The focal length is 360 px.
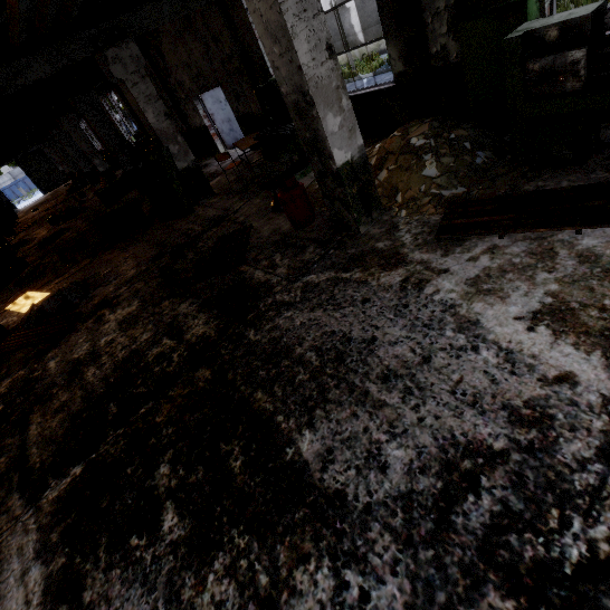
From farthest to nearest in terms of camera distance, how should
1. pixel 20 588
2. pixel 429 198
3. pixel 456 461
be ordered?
1. pixel 429 198
2. pixel 20 588
3. pixel 456 461

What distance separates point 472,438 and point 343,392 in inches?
42.3

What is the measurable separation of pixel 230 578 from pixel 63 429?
127 inches

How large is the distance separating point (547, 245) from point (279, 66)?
139 inches

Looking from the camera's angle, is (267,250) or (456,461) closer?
(456,461)

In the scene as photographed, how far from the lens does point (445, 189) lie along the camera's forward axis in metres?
4.99

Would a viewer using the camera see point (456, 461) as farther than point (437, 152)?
No

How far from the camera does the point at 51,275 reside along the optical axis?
10.3 metres

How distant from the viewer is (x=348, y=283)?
444cm

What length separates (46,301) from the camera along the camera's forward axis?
24.8ft

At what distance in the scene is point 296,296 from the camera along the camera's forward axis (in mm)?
4652

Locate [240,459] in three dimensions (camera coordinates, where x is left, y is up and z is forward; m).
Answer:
(0.57, -1.34, 3.17)

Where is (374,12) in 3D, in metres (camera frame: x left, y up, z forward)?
(-3.23, 13.60, 16.00)

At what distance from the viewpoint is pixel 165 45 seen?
11.6 meters

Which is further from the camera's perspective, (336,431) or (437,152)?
(437,152)

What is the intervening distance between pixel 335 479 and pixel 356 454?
0.24 meters

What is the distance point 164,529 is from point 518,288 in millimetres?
3708

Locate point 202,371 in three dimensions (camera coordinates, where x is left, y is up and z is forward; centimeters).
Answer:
(122, -78, 426)

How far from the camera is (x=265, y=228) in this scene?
6.69 metres

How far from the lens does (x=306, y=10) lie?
3.68 m

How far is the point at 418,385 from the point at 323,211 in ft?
13.1

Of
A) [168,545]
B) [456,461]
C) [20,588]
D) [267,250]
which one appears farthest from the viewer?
[267,250]

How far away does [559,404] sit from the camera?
2.54 metres
